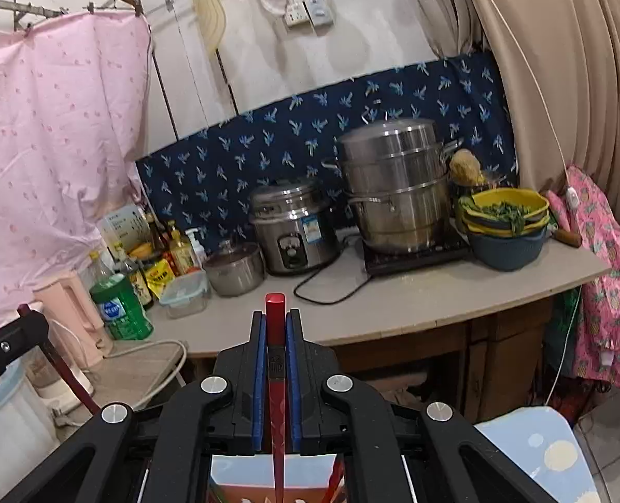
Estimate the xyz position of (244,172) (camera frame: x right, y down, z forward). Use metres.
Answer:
(-0.238, -0.293, 1.147)

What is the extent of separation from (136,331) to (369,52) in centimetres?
123.4

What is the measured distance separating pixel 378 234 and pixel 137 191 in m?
1.002

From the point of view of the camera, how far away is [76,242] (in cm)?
84.0

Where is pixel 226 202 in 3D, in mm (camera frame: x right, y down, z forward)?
(-325, -192, 1225)

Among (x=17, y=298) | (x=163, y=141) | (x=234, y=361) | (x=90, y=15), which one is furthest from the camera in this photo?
(x=163, y=141)

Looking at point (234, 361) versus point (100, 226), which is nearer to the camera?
point (234, 361)

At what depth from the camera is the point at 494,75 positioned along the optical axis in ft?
2.826

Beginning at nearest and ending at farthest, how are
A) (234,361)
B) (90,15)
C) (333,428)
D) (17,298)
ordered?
1. (333,428)
2. (234,361)
3. (17,298)
4. (90,15)

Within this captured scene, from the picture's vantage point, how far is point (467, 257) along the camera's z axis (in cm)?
80.1

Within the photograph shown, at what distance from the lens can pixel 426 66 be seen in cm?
92.6

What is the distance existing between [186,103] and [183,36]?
31.0 cm

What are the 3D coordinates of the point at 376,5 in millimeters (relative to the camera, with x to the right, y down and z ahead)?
(284, -938, 956)

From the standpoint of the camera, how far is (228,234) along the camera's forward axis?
1.297 m

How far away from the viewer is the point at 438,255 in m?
0.788

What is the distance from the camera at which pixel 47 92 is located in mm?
712

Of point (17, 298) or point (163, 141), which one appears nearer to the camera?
point (17, 298)

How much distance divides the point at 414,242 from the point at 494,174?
0.428 m

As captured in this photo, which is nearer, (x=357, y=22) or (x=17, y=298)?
(x=17, y=298)

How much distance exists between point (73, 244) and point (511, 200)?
130.5 centimetres

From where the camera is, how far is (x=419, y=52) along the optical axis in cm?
101.2

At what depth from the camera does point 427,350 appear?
767 mm

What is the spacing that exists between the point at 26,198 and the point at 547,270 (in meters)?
1.384
